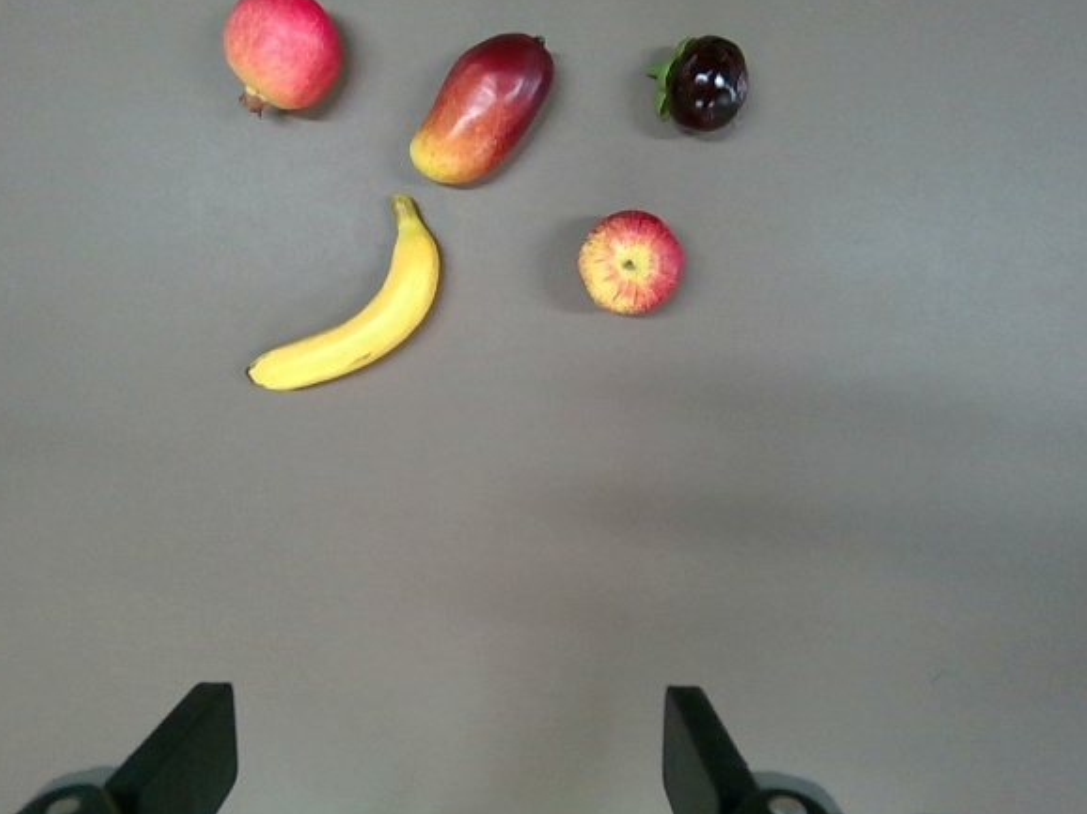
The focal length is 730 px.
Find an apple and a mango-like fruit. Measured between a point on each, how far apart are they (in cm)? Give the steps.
Apple: at (632, 260), depth ~ 51.7 cm
Mango-like fruit: at (491, 96), depth ~ 50.4 cm
Gap in the image plane ~ 14.9 cm
Depth gap = 51.7 - 50.4 = 1.3 cm
Straight-line distance = sqrt(gap in the image plane**2 + depth gap**2) = sqrt(14.9**2 + 1.3**2) = 15.0 cm
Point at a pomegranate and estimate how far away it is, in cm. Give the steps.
Position in the image: (283, 44)
Opposite edges: (224, 51), (341, 51)
Apparent size = 341 - 224 = 117 px
Physical size ~ 8.0 cm
Distance = focal length * physical size / apparent size = 730 * 8.0 / 117 = 49.9 cm
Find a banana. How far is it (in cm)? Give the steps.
Position in the image: (348, 346)
Opposite edges: (298, 387), (429, 232)
Apparent size = sqrt((429 - 298)**2 + (387 - 232)**2) = 203 px
Physical size ~ 16.0 cm
Distance = focal length * physical size / apparent size = 730 * 16.0 / 203 = 57.5 cm
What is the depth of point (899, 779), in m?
0.66
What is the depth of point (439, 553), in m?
0.64
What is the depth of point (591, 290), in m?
0.53
